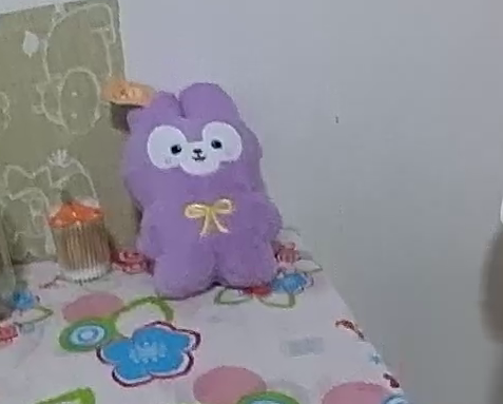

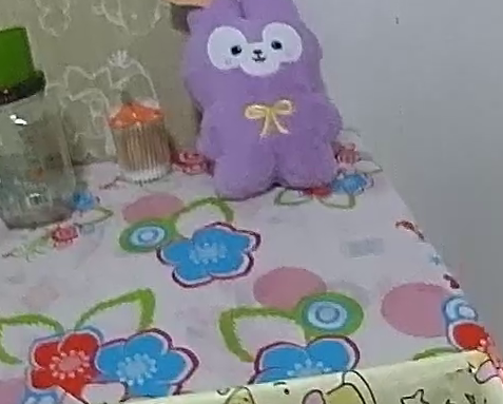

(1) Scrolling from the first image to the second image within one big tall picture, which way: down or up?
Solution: down
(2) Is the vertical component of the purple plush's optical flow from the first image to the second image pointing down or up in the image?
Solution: up
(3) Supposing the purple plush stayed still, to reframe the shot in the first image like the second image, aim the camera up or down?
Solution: down
